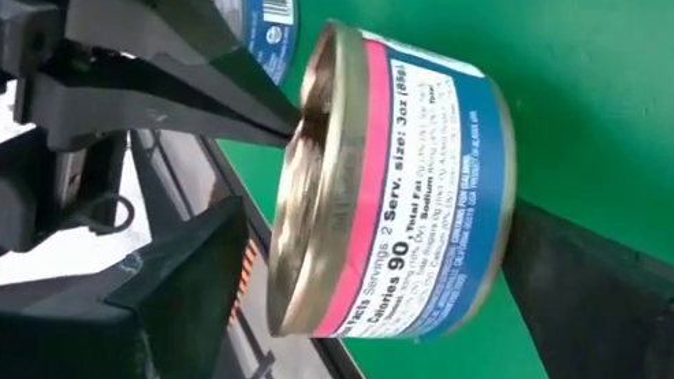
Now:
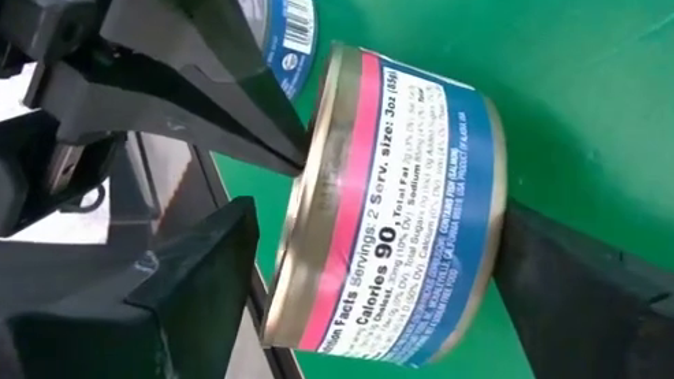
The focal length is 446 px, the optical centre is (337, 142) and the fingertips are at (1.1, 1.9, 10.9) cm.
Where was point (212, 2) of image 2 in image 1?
out of view
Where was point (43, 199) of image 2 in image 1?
[54, 211]
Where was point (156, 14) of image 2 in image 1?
[115, 8]
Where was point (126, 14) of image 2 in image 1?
[85, 12]
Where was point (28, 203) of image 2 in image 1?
[39, 216]
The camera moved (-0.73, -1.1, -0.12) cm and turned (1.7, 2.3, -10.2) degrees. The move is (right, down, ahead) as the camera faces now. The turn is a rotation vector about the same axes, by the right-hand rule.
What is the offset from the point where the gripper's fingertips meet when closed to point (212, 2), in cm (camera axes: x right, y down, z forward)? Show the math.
In image 1: out of view, so can't triangulate
Depth ≈ 15.1 cm
Right of the camera = (x - centre x) * depth / focal length = (212 - 337) * 15.1 / 446 = -4.2 cm
Down from the camera = (y - centre y) * depth / focal length = (2 - 142) * 15.1 / 446 = -4.7 cm
From the fingertips = (right, down, depth) - fingertips = (-4.2, -4.7, 15.1) - (1.1, 1.9, 10.9) = (-5.3, -6.6, 4.2) cm
If I closed now, would that point be between the fingertips? no
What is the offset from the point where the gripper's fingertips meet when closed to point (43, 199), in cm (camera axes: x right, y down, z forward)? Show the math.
In image 1: (54, 211)
Lens distortion: small
With the camera's turn undone = (54, 211) rotated by (-1.7, -2.3, 10.2) degrees = (18, 172)
Shift in y = 172 - 199 = -27 px
Pixels from centre = 172 - 142 = 30 px
Depth = (focal length * move down - pixels from centre * move ahead) / shift = (446 * (-1.1) - 30 * (-0.12)) / (-27) = (-490.6 - (-3.6)) / (-27) = -487 / (-27) = 18.0 cm
Right of the camera = (x - centre x) * depth / focal length = (43 - 337) * 18.0 / 446 = -11.9 cm
Down from the camera = (y - centre y) * depth / focal length = (199 - 142) * 18.0 / 446 = 2.3 cm
From the fingertips = (right, down, depth) - fingertips = (-11.9, 2.3, 18.0) - (1.1, 1.9, 10.9) = (-13.0, 0.4, 7.1) cm
If I closed now, would that point be between the fingertips? no
